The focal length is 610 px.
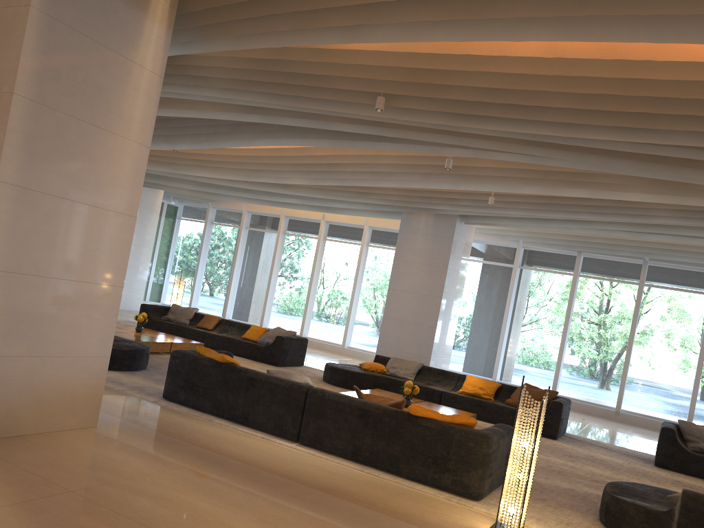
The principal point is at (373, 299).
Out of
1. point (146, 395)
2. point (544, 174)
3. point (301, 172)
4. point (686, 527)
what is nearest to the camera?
point (686, 527)

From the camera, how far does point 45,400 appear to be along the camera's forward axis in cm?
488

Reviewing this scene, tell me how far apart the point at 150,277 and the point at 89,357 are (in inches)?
558

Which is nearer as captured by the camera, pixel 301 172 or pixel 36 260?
pixel 36 260

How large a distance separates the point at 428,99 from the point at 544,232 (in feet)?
26.6

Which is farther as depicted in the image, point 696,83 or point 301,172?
point 301,172

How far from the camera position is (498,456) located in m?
5.50

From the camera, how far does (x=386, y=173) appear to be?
10175mm

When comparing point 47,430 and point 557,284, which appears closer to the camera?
point 47,430

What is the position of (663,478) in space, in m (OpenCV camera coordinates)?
(3.70, 2.28, 7.77)

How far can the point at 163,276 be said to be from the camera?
19.1m

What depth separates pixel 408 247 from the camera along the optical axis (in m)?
12.9

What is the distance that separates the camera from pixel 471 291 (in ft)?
49.2

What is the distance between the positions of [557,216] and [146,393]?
7080mm

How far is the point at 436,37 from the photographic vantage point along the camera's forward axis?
449 cm

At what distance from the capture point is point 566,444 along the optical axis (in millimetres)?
8883

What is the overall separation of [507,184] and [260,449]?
553cm

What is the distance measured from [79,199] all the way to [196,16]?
199 cm

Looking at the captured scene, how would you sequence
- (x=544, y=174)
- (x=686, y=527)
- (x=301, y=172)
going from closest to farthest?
(x=686, y=527)
(x=544, y=174)
(x=301, y=172)

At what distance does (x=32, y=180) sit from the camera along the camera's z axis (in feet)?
14.7

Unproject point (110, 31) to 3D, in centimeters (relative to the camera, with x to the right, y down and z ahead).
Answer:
(-209, -212, 485)

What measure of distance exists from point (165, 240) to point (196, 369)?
1331 centimetres

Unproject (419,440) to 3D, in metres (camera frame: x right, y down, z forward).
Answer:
(0.41, 1.26, 5.45)
